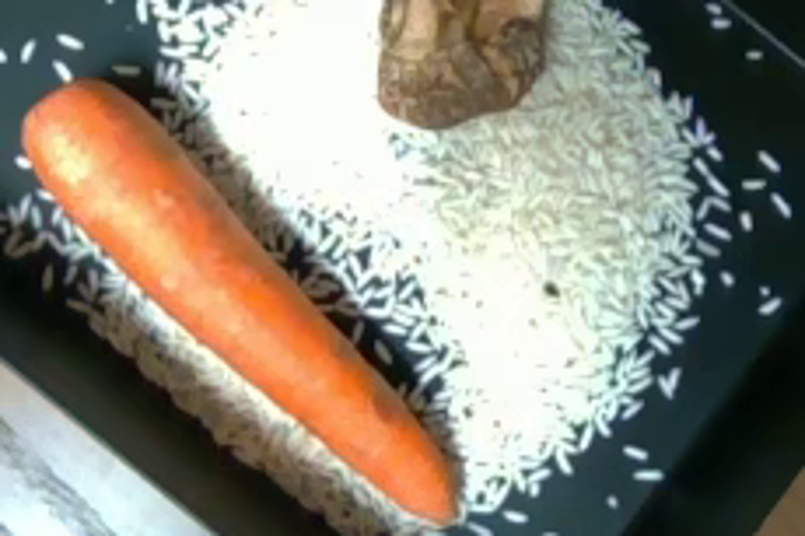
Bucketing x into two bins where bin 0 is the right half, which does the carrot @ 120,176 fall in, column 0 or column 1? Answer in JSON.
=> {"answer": "column 1"}
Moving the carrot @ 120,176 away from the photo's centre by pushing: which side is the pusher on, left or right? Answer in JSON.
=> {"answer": "right"}
